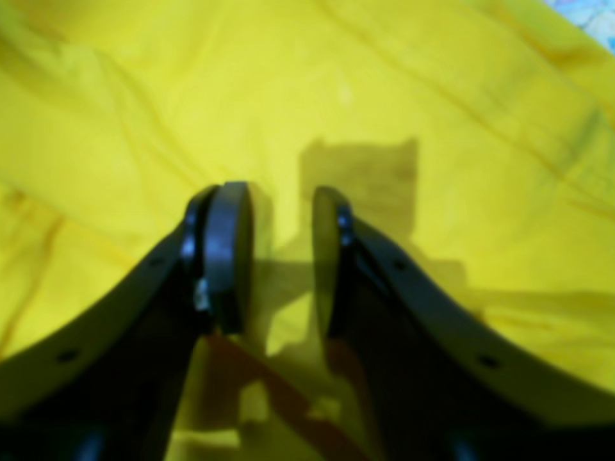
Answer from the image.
Quick one: depth of pixel (276, 134)?
A) 2.8 in
B) 1.5 in
C) 5.1 in
C) 5.1 in
Quick one: depth of pixel (346, 440)?
A) 2.7 in
B) 3.9 in
C) 5.4 in
D) 7.6 in
C) 5.4 in
Quick one: depth of pixel (8, 181)?
A) 2.9 in
B) 4.5 in
C) 1.9 in
D) 7.0 in
B) 4.5 in
Quick one: depth of pixel (73, 242)?
A) 20.5 in
B) 42.2 in
C) 9.9 in
D) 4.8 in
D) 4.8 in
Quick one: depth of pixel (550, 86)?
A) 26.7 in
B) 5.6 in
C) 12.3 in
B) 5.6 in
Quick one: depth of pixel (276, 120)?
A) 3.3 in
B) 5.1 in
B) 5.1 in
Please report the distance between the lens and pixel (529, 335).
A) 3.4 in
B) 2.0 in
C) 5.9 in
D) 1.2 in
C) 5.9 in
